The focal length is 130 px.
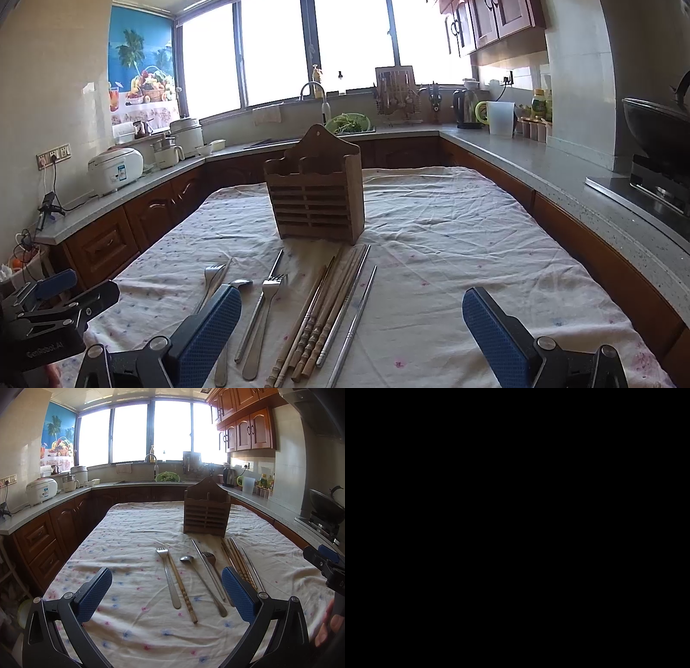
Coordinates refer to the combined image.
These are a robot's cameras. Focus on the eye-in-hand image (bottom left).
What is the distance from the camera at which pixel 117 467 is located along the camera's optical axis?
1.713m

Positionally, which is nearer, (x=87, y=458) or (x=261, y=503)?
(x=261, y=503)

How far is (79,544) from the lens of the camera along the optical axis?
1.131 meters

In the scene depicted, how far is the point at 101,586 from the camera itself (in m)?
0.086

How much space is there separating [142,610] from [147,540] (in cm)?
23.0

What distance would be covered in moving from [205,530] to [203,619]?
0.295 meters

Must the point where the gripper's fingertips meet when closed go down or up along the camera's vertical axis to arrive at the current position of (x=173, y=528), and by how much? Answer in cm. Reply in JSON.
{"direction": "up", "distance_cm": 3.6}

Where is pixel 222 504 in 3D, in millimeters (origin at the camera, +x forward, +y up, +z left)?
(369, 75, -169)

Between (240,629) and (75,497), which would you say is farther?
(75,497)

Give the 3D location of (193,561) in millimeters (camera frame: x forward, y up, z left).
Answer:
(304, -75, -66)

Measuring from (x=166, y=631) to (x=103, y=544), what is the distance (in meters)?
0.294

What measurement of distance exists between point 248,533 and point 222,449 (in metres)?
1.710

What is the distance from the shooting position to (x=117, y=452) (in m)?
1.804

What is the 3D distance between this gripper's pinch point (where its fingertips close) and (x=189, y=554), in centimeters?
21.0

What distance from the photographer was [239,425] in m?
1.001

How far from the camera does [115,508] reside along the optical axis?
666 mm

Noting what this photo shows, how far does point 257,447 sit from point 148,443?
155.2cm

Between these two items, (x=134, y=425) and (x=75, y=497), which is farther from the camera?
(x=134, y=425)

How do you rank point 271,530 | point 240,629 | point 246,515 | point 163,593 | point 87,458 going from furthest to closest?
1. point 87,458
2. point 246,515
3. point 271,530
4. point 163,593
5. point 240,629

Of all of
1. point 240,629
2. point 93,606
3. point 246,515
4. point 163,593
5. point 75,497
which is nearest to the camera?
point 93,606

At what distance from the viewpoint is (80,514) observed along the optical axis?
44.97 inches

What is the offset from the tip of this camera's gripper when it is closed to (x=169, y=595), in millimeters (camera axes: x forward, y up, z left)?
(85, -82, -6)

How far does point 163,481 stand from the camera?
4.578ft

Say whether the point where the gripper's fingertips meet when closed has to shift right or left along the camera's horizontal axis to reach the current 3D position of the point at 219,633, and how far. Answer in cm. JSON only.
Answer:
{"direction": "right", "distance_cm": 8.0}

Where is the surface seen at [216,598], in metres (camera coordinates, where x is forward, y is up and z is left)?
(0.204, -0.125, -0.091)

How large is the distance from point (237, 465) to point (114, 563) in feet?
6.987

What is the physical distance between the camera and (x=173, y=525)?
0.489 m
